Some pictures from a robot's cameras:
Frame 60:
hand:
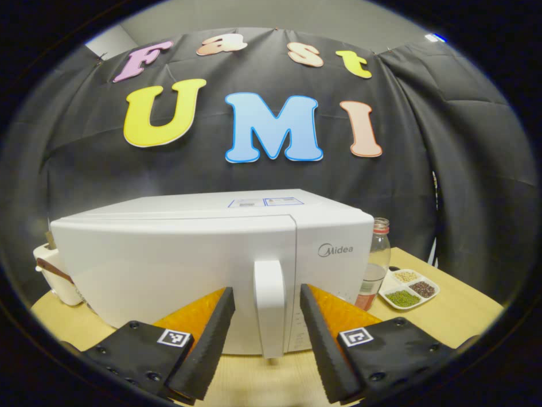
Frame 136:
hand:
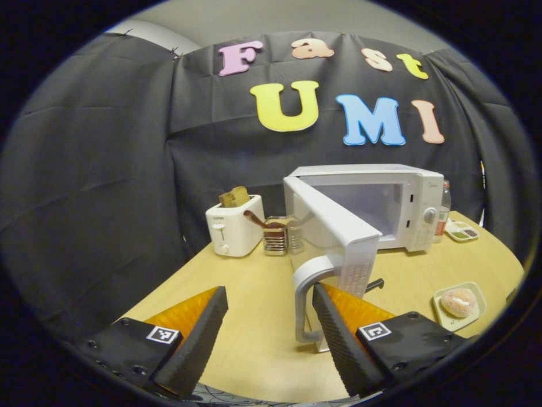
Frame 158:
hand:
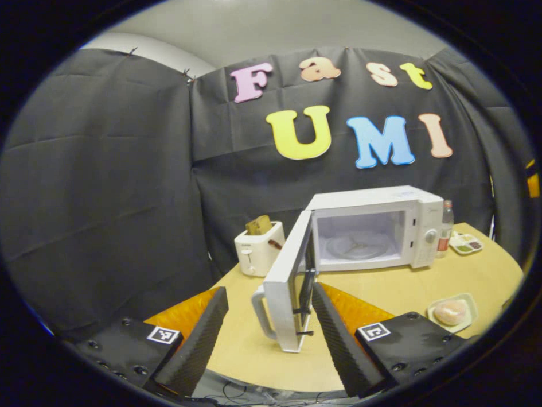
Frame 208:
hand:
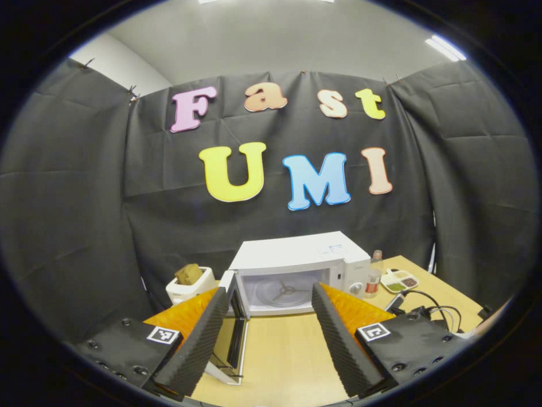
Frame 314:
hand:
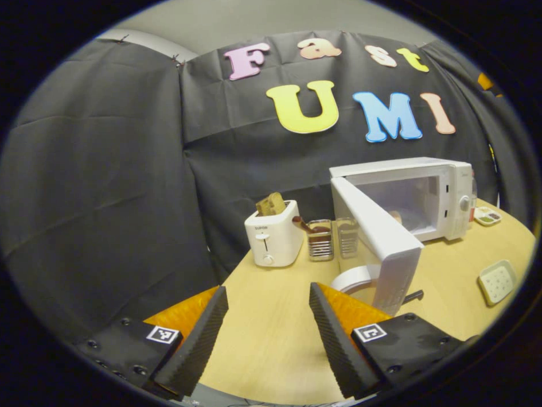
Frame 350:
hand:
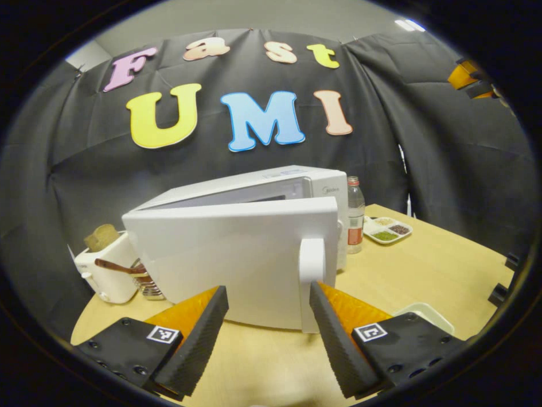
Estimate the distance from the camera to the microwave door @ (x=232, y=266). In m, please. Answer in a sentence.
The depth is 0.199 m.

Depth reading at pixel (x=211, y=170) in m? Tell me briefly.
Maybe 0.714 m.

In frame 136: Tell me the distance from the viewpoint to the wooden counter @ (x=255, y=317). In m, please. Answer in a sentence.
The camera is 0.313 m from the wooden counter @ (x=255, y=317).

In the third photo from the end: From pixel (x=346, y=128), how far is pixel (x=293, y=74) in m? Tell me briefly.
0.590 m

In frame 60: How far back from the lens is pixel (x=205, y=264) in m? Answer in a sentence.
It's about 0.148 m away.

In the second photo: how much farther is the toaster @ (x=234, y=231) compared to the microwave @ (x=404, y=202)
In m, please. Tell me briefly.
About 0.140 m further away.

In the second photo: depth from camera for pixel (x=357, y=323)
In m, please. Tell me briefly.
Roughly 0.074 m from the viewpoint.

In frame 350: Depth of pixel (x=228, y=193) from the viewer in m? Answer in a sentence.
I'd estimate 0.298 m.

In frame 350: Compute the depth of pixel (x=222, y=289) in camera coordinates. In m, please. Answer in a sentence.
I'd estimate 0.129 m.

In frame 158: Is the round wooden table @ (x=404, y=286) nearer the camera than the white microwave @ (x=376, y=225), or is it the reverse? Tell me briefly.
the round wooden table

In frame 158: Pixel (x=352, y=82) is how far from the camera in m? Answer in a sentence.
That's 0.805 m.

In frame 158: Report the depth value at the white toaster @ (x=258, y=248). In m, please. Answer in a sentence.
Its depth is about 0.611 m.

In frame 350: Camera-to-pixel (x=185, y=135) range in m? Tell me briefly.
Somewhere near 0.655 m.

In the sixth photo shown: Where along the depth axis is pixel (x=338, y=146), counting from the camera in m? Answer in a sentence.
I'd say 0.889 m.

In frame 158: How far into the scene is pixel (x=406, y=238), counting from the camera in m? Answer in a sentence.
It's about 0.443 m away.

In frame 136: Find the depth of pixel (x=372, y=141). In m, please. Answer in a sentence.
Pixel (x=372, y=141) sits about 0.785 m away.

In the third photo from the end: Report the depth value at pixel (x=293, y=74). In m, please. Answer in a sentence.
Its depth is about 0.988 m.

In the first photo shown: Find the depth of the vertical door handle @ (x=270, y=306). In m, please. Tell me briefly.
Estimated at 0.126 m.

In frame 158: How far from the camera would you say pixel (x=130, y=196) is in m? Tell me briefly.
0.661 m or so.

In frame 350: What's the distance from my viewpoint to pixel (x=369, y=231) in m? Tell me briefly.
Maybe 0.574 m.

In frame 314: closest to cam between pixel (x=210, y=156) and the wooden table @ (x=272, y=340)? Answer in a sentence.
The wooden table @ (x=272, y=340) is closer to the camera.

